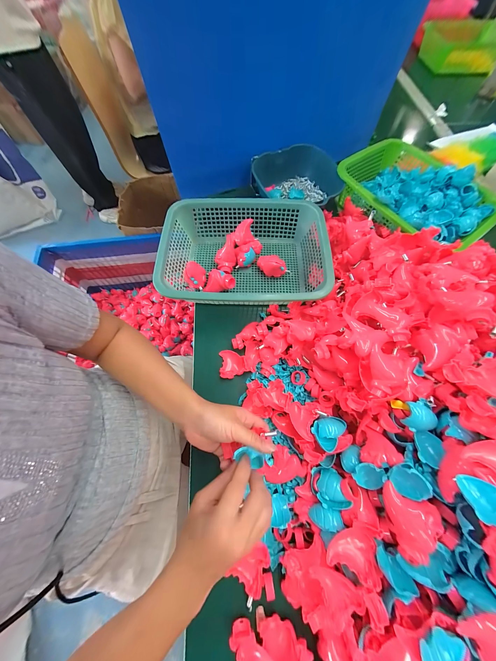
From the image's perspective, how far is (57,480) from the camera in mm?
218

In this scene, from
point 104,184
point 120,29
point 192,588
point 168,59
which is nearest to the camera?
point 192,588

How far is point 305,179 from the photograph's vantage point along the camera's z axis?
60.3cm

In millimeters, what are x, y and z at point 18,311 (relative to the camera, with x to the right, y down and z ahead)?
(-216, -18, 197)

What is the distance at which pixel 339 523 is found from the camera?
28.1 cm

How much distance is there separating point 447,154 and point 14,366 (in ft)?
3.625

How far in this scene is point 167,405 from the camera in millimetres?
300

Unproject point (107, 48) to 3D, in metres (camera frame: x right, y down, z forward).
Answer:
(-0.478, -0.960, 0.712)

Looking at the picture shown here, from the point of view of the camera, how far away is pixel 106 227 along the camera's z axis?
154.7 centimetres

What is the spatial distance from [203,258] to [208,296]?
0.223 metres

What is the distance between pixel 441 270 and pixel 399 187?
15.70 inches

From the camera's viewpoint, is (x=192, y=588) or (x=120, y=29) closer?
(x=192, y=588)

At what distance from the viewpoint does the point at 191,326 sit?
92.5 cm

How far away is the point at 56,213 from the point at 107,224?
386 mm

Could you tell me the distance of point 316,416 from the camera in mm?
348

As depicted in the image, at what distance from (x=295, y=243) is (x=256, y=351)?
311 mm

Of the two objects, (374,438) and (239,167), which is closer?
(374,438)

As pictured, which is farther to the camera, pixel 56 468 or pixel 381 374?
pixel 381 374

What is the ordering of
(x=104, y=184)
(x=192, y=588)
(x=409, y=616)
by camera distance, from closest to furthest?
1. (x=192, y=588)
2. (x=409, y=616)
3. (x=104, y=184)

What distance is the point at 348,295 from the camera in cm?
36.1

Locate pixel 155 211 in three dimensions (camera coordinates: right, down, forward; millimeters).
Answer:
(-521, -668, 1178)

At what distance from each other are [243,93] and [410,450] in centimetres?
54.9

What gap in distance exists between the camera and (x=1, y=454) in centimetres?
17.8
